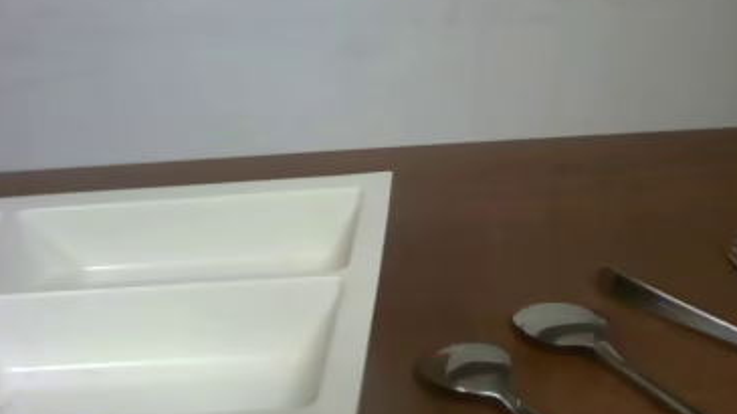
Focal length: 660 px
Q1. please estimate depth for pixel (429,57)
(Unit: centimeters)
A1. Approximately 58.4 cm

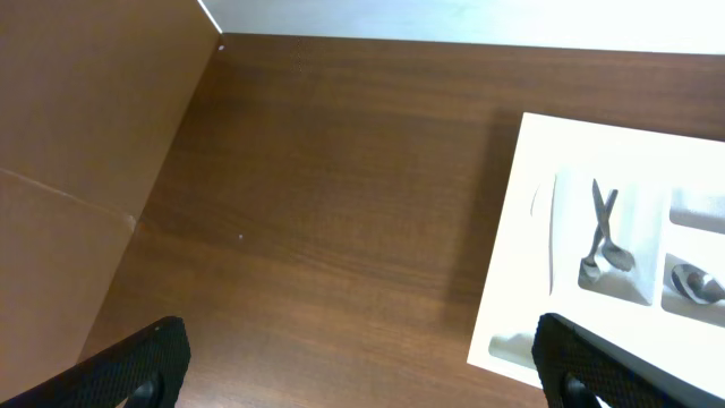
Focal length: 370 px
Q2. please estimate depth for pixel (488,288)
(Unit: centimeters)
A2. Approximately 44.1 cm

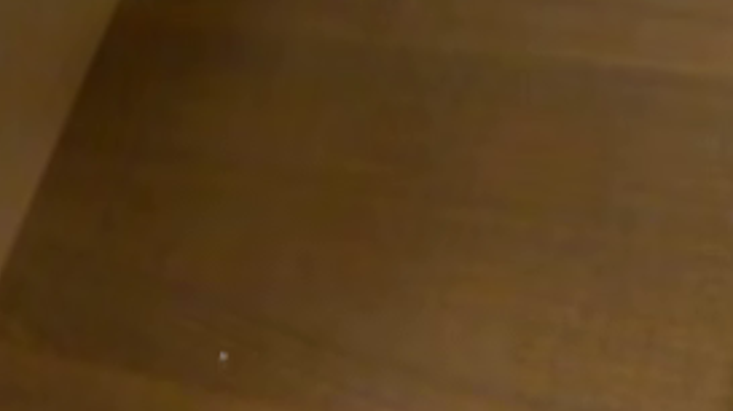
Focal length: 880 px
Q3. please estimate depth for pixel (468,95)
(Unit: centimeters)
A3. Approximately 62.0 cm

